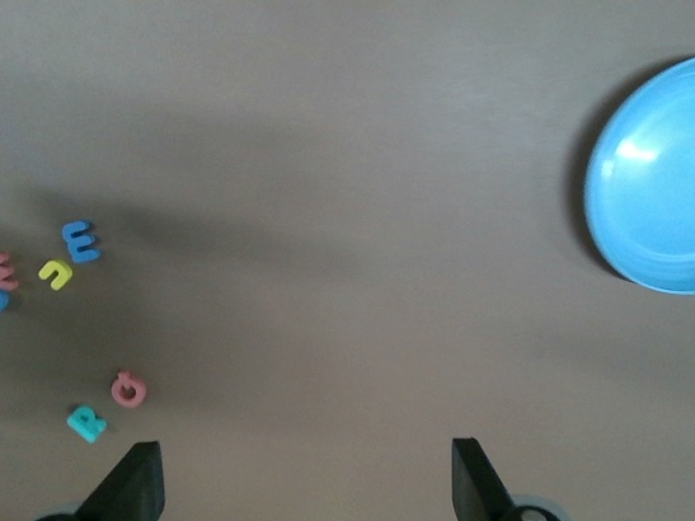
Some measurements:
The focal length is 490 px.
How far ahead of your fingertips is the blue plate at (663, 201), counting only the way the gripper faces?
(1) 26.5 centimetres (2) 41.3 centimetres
(1) 26.5 centimetres
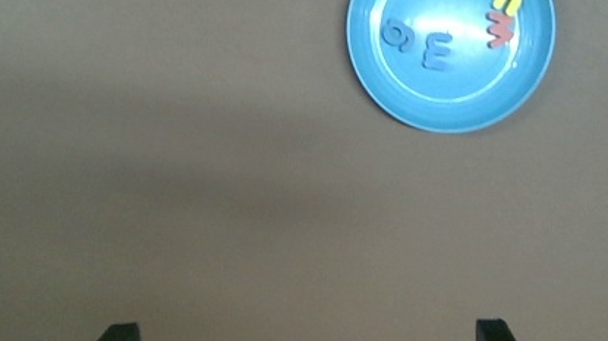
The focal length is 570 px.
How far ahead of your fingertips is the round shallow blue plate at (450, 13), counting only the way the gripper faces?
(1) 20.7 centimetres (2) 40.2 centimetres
(2) 40.2 centimetres
